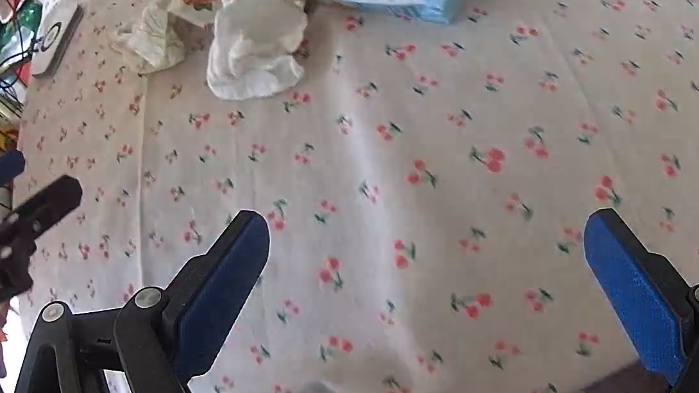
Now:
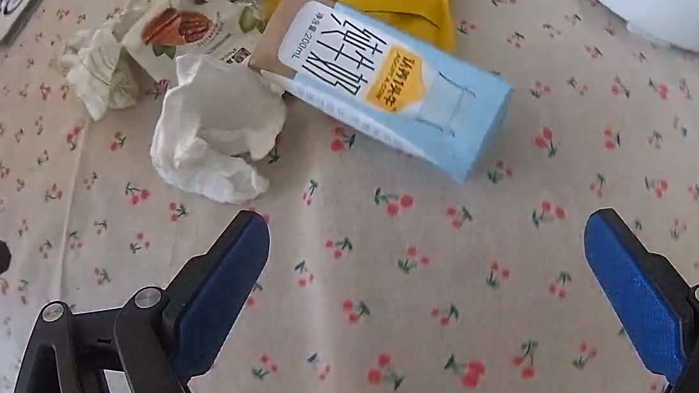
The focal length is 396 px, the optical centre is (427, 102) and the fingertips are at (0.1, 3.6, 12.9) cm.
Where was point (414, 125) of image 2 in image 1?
out of view
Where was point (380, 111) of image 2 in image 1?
out of view
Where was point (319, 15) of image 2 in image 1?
out of view
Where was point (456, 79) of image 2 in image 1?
out of view
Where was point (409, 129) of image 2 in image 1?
out of view
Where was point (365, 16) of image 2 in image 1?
out of view
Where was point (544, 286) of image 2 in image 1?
[535, 84]
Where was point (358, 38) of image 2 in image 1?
out of view
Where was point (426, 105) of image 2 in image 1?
out of view
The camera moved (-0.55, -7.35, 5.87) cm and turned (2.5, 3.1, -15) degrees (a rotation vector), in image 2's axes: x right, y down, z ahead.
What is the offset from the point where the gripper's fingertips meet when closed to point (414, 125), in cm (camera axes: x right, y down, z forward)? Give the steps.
Match in image 1: out of view, so can't triangulate
Depth by eye ≈ 16.6 cm
Right of the camera = (x − centre x) × depth ÷ focal length = (414 − 427) × 16.6 ÷ 396 = -0.5 cm
Down from the camera = (y − centre y) × depth ÷ focal length = (125 − 102) × 16.6 ÷ 396 = 1.0 cm
Offset = (right, down, depth) − fingertips = (-0.5, 1.0, 16.6) − (0.1, 3.6, 12.9) = (-0.6, -2.6, 3.7) cm
If I closed now, would that point be between the fingertips? no
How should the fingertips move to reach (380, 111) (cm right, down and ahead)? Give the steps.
Match in image 1: out of view, so can't triangulate
Depth by eye ≈ 16.8 cm
Right of the camera = (x − centre x) × depth ÷ focal length = (380 − 427) × 16.8 ÷ 396 = -2.0 cm
Down from the camera = (y − centre y) × depth ÷ focal length = (111 − 102) × 16.8 ÷ 396 = 0.4 cm
Offset = (right, down, depth) − fingertips = (-2.0, 0.4, 16.8) − (0.1, 3.6, 12.9) = (-2.1, -3.2, 3.9) cm
If I closed now, would that point be between the fingertips? no
